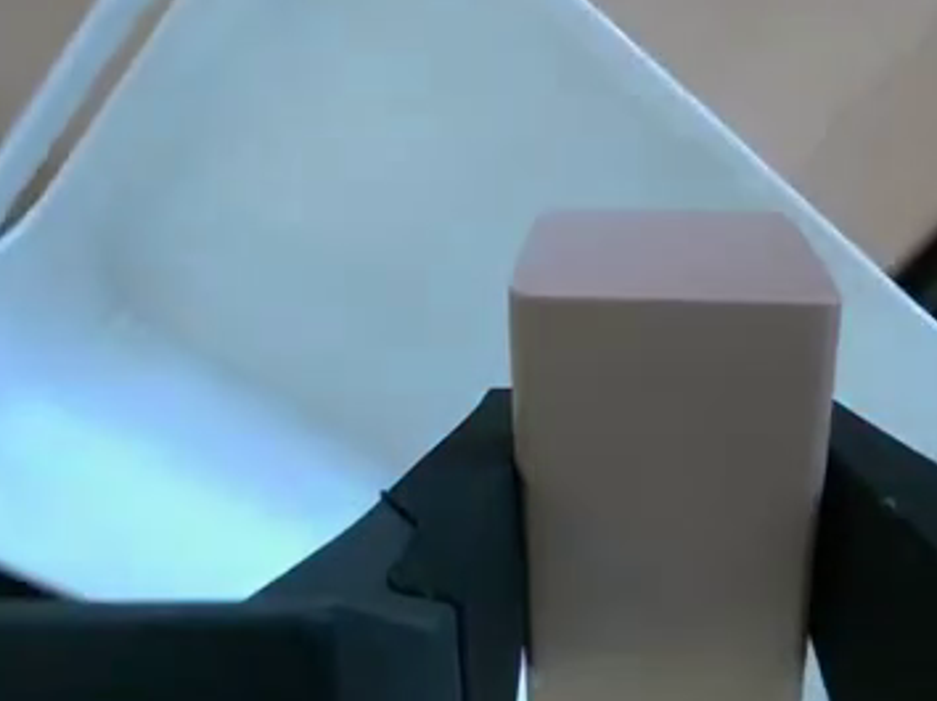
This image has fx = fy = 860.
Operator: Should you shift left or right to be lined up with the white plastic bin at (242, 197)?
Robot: left
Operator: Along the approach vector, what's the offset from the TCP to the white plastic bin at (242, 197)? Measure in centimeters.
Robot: 10.4cm
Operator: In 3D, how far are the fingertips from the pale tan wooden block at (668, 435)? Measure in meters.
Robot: 0.032m
